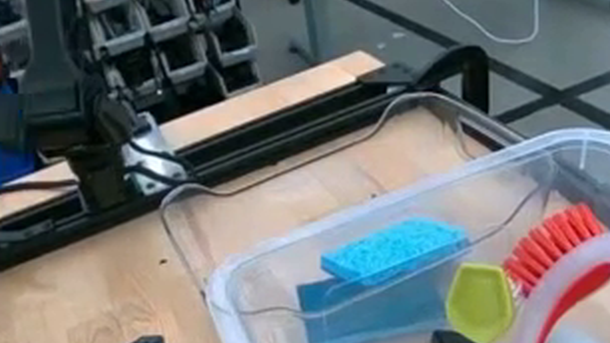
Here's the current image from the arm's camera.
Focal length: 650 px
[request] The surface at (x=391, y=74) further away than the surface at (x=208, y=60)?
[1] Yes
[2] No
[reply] 2
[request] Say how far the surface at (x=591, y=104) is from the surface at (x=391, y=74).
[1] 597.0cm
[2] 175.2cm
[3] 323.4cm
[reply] 2
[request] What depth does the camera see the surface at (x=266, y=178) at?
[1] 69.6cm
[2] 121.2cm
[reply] 1
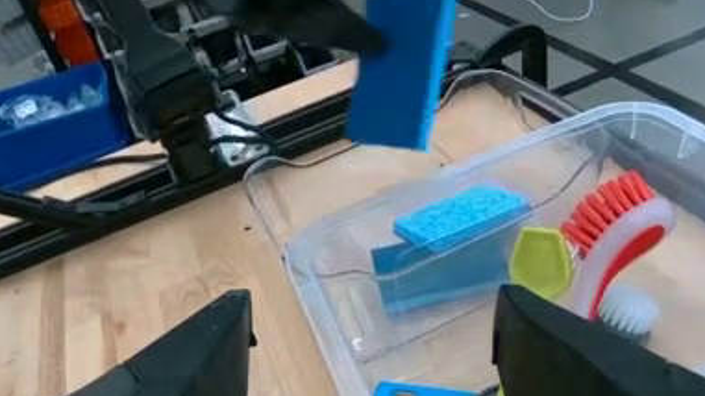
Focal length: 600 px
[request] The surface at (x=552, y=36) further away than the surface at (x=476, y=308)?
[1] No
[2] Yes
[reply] 2
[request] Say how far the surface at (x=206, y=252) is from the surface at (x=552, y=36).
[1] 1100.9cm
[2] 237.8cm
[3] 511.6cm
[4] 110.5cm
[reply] 2
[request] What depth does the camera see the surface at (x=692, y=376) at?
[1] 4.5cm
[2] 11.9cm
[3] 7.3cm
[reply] 3
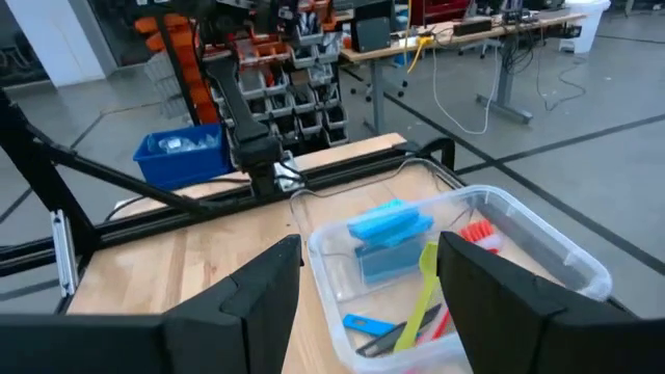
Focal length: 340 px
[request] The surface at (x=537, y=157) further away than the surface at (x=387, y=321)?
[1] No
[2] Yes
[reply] 2
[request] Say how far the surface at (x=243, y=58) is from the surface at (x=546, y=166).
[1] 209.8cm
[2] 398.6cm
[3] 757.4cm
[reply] 1
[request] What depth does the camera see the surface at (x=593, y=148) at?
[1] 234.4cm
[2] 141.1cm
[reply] 1
